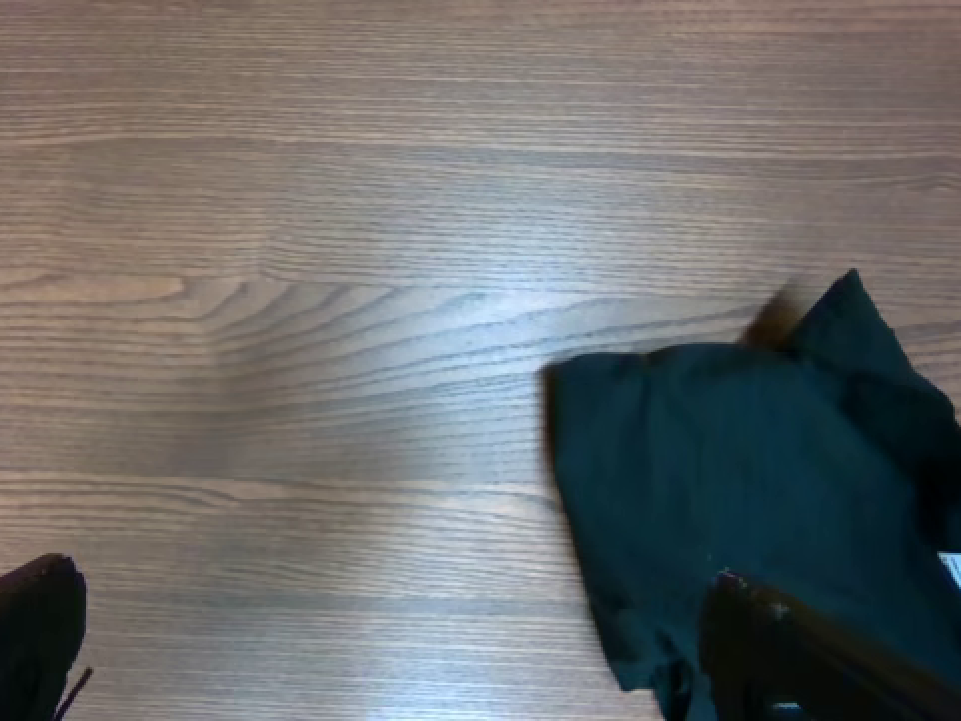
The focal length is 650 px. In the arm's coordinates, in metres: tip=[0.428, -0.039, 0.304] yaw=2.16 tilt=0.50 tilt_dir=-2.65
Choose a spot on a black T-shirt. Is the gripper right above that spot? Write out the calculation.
Black T-shirt: at (769, 463)
Going straight down, the gripper lands at: (369, 434)
Error right in the picture: about 0.238 m
Error up in the picture: about -0.013 m
Picture right, in the arm's axes = (cos(yaw), sin(yaw)) = (cos(2.16), sin(2.16)) = (-0.556, 0.831)
Picture up, in the arm's axes = (-sin(yaw), cos(yaw)) = (-0.831, -0.556)
Move = error right * picture right + error up * picture up = 0.238 * (-0.556, 0.831) + (-0.013) * (-0.831, -0.556) = (-0.122, 0.205) m
New position = tip + move = (0.428, -0.039) + (-0.122, 0.205) = (0.306, 0.166) m
Distance to move = sqrt((-0.122)^2 + 0.205^2) = 0.239 m
Lined up (within 0.02 m)? 0.239 >= 0.02, so no
